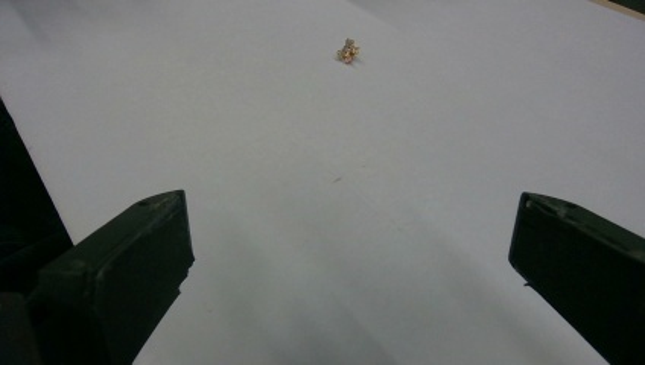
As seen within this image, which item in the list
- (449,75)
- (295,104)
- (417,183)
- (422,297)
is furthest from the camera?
(449,75)

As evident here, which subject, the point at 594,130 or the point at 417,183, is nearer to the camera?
the point at 417,183

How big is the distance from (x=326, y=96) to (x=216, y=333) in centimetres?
16.1

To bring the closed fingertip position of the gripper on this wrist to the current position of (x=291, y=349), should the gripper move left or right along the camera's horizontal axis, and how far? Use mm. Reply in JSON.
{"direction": "left", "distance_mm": 21}

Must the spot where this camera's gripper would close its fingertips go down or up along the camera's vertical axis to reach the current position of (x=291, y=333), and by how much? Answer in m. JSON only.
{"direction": "down", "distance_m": 0.056}

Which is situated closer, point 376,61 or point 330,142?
point 330,142

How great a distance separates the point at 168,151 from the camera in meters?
0.188

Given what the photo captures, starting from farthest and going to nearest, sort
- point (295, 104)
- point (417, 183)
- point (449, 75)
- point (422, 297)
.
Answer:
point (449, 75), point (295, 104), point (417, 183), point (422, 297)

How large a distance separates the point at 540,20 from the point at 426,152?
25.9cm

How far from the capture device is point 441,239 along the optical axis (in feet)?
0.548

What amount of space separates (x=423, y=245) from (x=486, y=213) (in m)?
0.044

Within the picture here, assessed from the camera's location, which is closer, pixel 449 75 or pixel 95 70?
pixel 95 70

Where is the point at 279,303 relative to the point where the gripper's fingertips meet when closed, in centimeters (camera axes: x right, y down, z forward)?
(-2.7, 4.6, 3.0)

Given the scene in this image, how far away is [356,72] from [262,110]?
0.084 metres

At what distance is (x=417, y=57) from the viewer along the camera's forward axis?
274mm

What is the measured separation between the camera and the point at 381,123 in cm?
21.7

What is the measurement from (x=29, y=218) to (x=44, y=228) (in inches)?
0.45

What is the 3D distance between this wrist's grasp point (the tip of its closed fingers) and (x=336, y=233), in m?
0.056

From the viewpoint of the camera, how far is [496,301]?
150 millimetres

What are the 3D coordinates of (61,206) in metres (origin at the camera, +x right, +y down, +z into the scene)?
(-0.127, 0.012, 0.160)

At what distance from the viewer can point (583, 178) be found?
0.661 feet

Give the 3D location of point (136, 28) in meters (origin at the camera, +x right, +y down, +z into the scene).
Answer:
(-0.152, -0.126, 0.268)

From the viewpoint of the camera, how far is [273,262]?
6.03 inches

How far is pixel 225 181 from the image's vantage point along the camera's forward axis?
0.178 m

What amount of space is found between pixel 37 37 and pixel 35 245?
189mm

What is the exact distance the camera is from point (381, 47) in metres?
0.279

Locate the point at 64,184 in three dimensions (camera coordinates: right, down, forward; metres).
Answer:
(-0.132, 0.001, 0.168)
